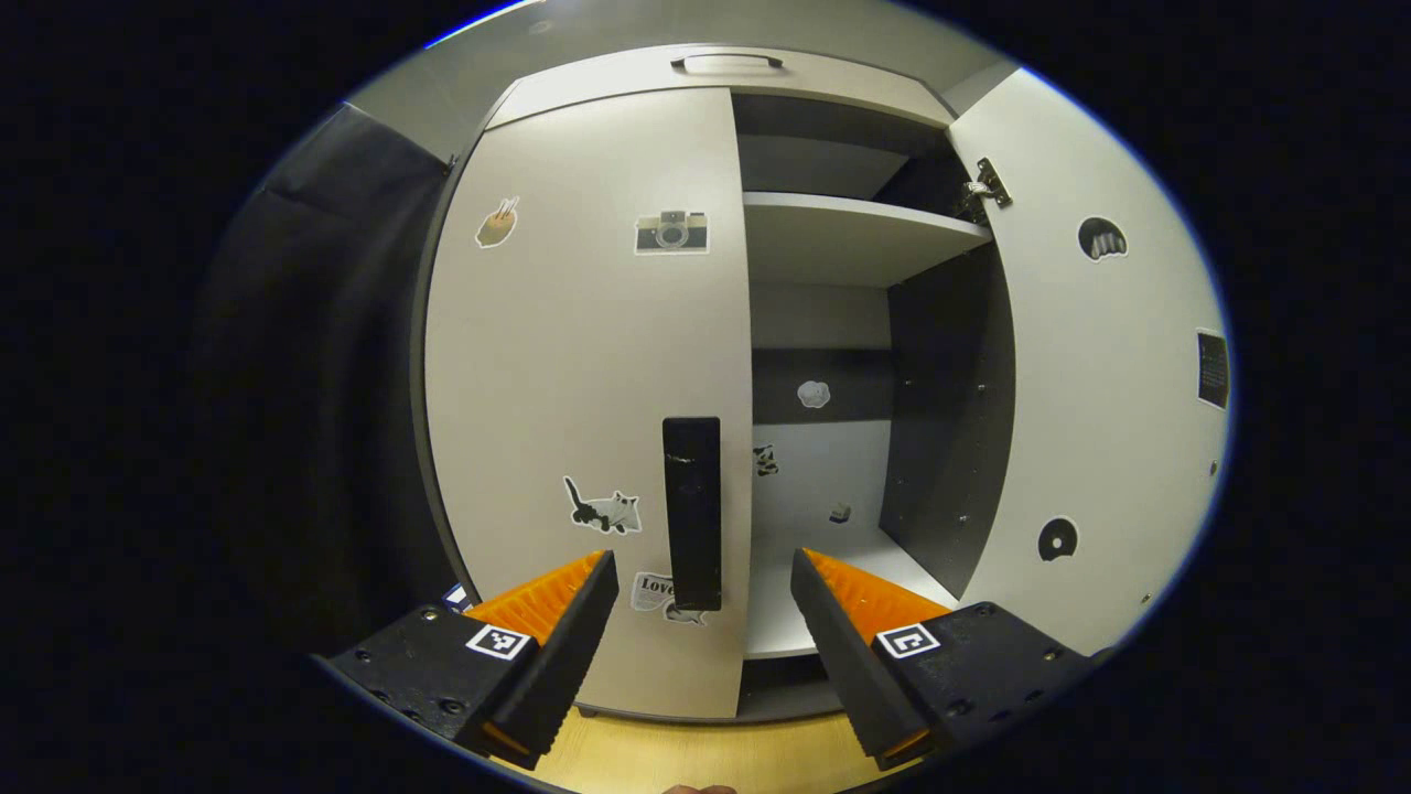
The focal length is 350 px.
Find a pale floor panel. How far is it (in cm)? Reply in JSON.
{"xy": [772, 625], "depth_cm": 31.5}
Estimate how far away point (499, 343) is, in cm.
21.5
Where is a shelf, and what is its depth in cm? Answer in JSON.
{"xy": [849, 226], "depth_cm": 26.8}
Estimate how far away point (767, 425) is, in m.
0.552
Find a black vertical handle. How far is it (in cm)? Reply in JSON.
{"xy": [692, 514], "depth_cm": 18.2}
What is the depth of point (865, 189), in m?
0.403
